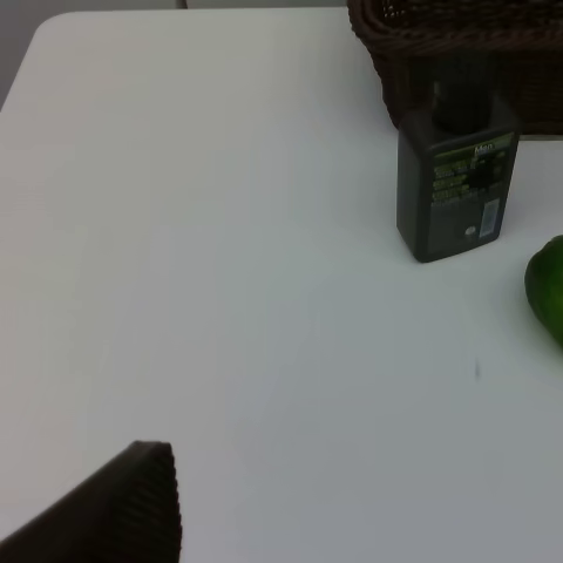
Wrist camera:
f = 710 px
1. How far should the jaws open to grab the bottle at <458, 143>? No need to be exact.
Something like 2 inches.
2. So how far away from us is the bottle at <458, 143> in this picture? No need to be exact.
Its depth is about 13 inches.
